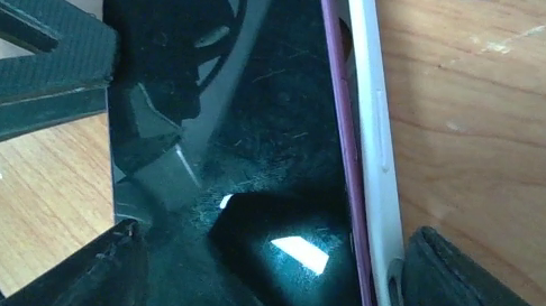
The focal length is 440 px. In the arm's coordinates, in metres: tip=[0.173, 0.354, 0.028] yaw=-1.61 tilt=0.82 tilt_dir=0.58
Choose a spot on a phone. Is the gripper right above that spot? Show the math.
Phone: pixel (238, 169)
Where the gripper would land: (284, 239)
Offset right in the picture ≈ -0.013 m
Offset up in the picture ≈ 0.016 m
Picture right, in the arm's axes = (cos(yaw), sin(yaw)) = (cos(-1.61), sin(-1.61)) = (-0.039, -0.999)
Picture up, in the arm's axes = (-sin(yaw), cos(yaw)) = (0.999, -0.039)
Move = offset right · picture right + offset up · picture up = -0.013 · (-0.039, -0.999) + 0.016 · (0.999, -0.039) = (0.016, 0.012) m
New position = tip + move = (0.173, 0.354) + (0.016, 0.012) = (0.189, 0.366) m
Length of the move = √(0.016² + 0.012²) = 0.02000 m
Lined up (within 0.02 m)? 0.02000 ≥ 0.02, so no
